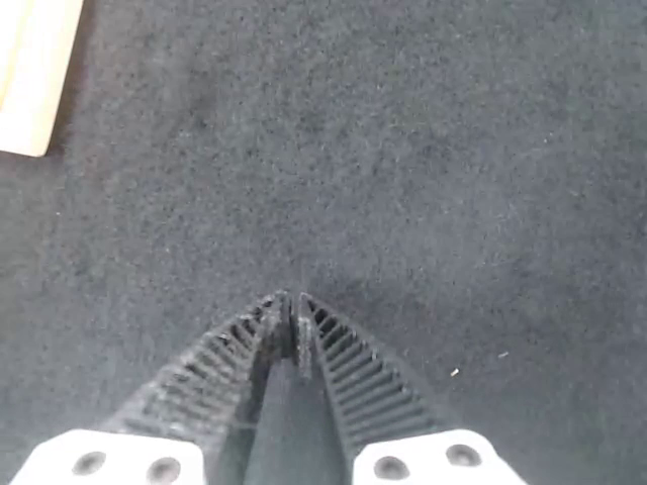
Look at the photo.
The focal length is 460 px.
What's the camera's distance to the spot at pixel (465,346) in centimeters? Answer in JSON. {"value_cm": 13.6}
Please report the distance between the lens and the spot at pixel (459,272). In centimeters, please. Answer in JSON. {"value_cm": 13.8}
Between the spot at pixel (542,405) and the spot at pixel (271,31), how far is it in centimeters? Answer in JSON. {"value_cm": 13.9}
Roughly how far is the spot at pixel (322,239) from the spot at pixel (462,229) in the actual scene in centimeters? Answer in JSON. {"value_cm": 4.2}
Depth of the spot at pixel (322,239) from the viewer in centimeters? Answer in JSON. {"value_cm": 13.9}
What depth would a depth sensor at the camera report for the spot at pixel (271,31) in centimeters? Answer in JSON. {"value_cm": 14.3}
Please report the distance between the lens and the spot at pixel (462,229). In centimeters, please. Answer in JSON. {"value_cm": 13.9}
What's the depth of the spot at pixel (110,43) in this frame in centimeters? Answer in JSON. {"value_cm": 14.3}
